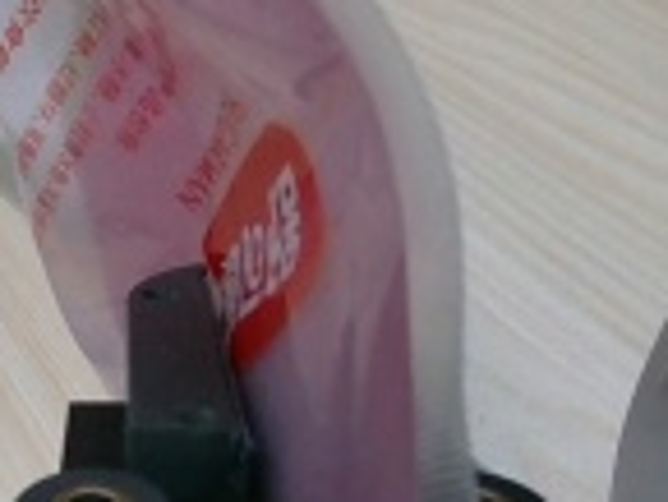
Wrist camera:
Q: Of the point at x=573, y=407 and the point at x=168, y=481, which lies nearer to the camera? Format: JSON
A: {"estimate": "point at x=168, y=481"}
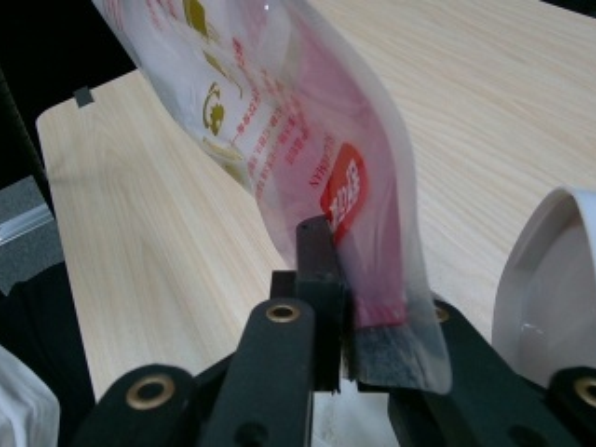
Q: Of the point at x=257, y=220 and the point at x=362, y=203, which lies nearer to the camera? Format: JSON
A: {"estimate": "point at x=362, y=203"}
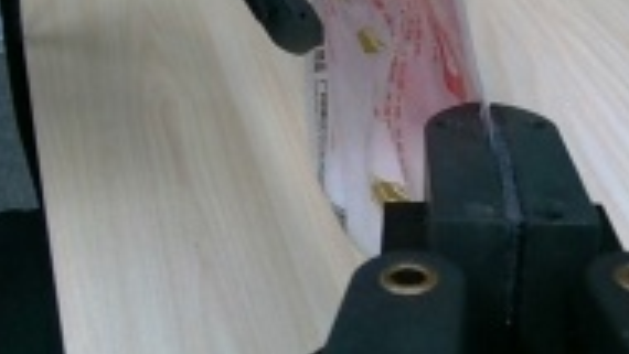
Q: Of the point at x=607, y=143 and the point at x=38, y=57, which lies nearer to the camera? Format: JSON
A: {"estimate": "point at x=607, y=143"}
